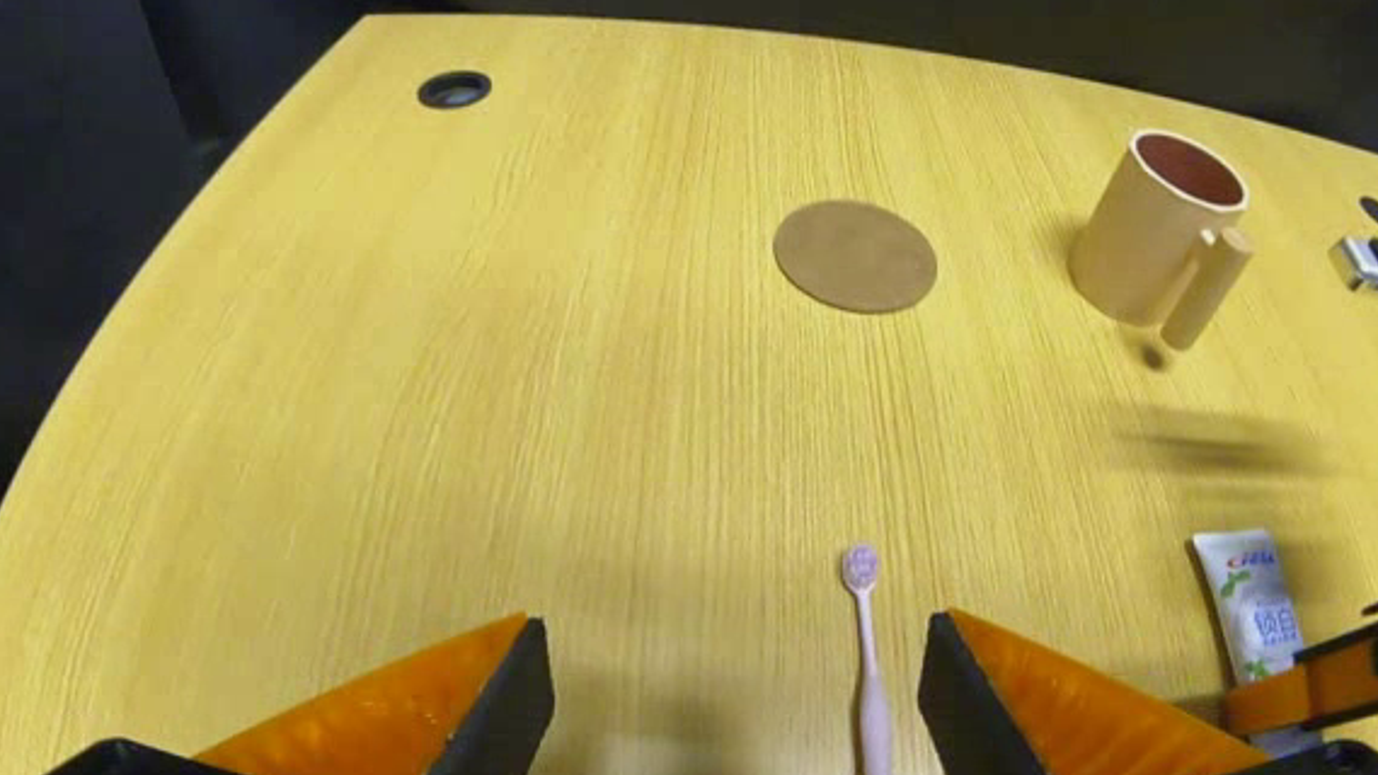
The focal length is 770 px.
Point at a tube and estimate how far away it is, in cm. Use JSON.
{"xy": [1248, 601], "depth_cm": 21.3}
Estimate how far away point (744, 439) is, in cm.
26.9
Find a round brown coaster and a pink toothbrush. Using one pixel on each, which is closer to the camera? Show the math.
Round brown coaster: at (856, 255), depth ~ 34.3 cm
Pink toothbrush: at (868, 732), depth ~ 19.3 cm
Compare the depths: 19.3 < 34.3
Closer to the camera: pink toothbrush
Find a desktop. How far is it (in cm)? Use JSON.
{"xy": [567, 357], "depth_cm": 28.6}
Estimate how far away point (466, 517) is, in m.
0.233
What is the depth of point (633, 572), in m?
0.228
